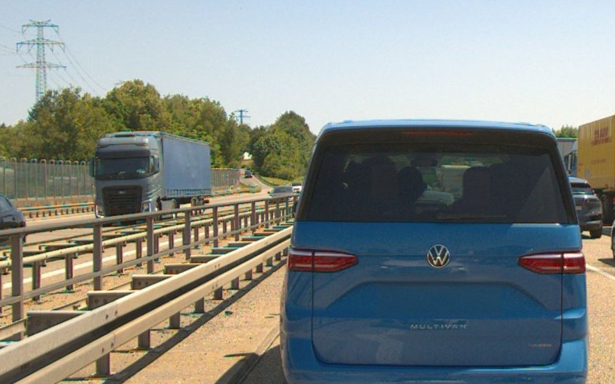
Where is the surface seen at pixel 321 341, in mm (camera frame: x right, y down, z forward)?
(82, 810, 6372)

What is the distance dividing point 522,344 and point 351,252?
3.57 feet

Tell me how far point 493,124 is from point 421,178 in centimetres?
73

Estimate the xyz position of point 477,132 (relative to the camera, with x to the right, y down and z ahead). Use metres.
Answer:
(0.96, -0.32, 6.32)

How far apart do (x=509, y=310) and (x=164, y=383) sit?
2.99m

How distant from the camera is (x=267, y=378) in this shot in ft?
28.8

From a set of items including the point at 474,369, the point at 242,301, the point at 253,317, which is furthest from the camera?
the point at 242,301

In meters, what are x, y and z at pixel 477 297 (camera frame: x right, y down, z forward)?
(0.95, 0.57, 6.28)

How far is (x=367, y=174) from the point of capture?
25.1 feet

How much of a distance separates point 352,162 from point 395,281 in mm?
692

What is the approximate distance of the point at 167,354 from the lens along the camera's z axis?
9570mm

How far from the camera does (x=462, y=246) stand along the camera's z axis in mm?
6174

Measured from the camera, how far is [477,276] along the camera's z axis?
20.6ft

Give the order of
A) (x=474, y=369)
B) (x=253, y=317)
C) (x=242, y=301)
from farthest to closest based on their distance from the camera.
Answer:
(x=242, y=301) > (x=253, y=317) > (x=474, y=369)

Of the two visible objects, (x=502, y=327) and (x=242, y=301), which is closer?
(x=502, y=327)

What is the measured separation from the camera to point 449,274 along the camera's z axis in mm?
6279

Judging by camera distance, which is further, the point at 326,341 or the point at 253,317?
the point at 253,317

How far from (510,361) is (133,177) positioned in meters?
45.4

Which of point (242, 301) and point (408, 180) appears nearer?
point (408, 180)

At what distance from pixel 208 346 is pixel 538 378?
4.40m

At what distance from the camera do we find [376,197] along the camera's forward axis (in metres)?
6.55

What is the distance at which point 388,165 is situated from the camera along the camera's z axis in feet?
21.1

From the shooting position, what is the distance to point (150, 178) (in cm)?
5075
